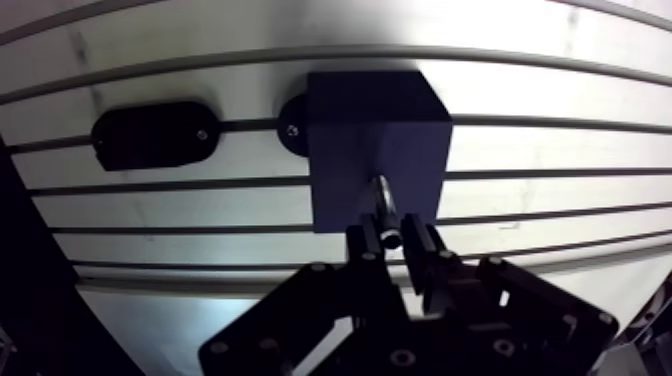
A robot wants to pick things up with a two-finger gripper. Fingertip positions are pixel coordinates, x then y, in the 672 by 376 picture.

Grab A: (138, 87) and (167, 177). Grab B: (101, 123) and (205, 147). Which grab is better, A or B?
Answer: A

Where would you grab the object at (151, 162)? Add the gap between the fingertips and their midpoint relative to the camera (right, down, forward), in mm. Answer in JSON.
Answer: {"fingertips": [[139, 82], [163, 181]], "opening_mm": 85, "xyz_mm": [-124, -42, 259]}

